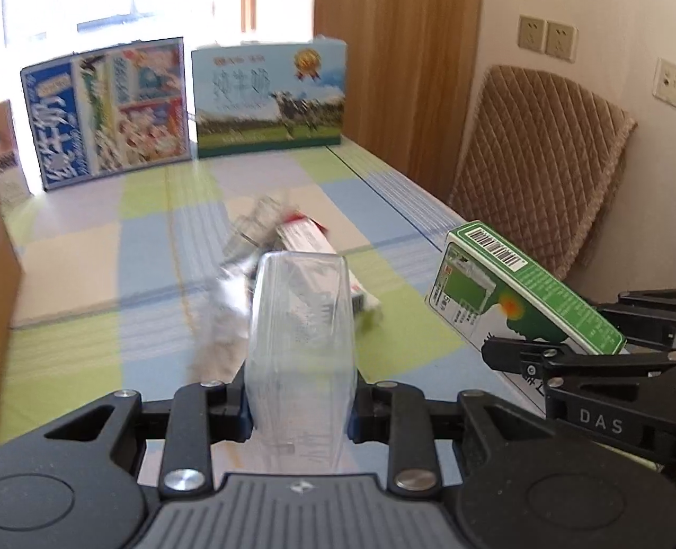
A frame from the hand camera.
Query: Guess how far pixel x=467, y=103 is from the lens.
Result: 101.0 centimeters
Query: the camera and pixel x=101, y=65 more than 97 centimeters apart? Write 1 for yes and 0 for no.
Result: 0
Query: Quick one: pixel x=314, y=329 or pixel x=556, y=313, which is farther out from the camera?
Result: Pixel x=556, y=313
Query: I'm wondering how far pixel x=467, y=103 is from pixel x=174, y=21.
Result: 131.3 centimeters
